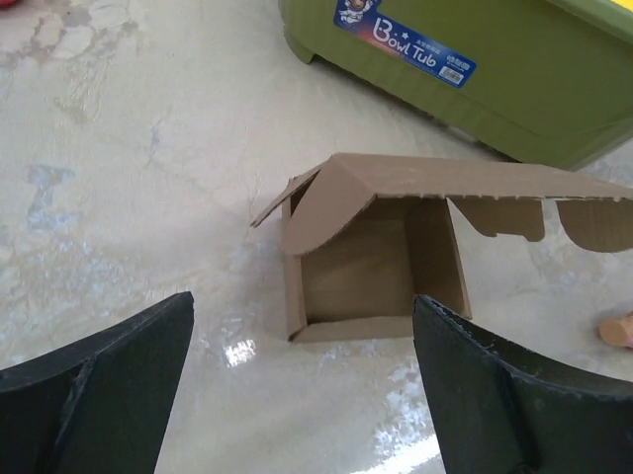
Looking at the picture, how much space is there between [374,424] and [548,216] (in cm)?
26.0

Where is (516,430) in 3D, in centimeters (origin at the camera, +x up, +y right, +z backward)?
(-3.5, 3.6, -7.1)

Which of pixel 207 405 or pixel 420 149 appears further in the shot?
pixel 420 149

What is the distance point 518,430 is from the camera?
0.232ft

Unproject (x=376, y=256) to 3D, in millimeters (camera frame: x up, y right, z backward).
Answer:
(-13, 44, -316)

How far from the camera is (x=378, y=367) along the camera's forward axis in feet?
0.928

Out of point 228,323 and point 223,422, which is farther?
point 228,323

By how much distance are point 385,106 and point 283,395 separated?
28.2cm

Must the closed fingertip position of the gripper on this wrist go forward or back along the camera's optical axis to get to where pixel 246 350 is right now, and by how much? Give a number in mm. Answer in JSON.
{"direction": "forward", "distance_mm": 120}

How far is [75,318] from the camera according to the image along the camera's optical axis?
254mm

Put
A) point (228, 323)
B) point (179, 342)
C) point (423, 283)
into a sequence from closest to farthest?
point (179, 342) → point (228, 323) → point (423, 283)

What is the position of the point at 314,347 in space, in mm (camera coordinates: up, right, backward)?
(-77, -6, -279)

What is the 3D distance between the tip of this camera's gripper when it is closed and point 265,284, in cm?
14.5

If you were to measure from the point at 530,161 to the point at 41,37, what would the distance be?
1.467 feet

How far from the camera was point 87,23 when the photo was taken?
0.345 meters

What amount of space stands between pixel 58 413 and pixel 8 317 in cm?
23.3

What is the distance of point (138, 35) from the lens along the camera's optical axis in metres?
0.352

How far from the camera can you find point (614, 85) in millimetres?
260

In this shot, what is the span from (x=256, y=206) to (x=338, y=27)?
0.542 feet

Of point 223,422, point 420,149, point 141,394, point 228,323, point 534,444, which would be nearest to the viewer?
point 534,444

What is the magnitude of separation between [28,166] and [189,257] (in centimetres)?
14.0

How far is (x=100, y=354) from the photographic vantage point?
8.7 cm

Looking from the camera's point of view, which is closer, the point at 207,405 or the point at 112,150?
the point at 207,405

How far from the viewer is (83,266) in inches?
10.51

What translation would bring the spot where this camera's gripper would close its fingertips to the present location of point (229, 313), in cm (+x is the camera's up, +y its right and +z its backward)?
(-2.8, -5.8, -12.7)

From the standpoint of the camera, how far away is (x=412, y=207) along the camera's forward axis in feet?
1.033

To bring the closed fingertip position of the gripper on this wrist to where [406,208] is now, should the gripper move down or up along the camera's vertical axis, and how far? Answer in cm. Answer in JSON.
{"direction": "up", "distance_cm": 5.0}
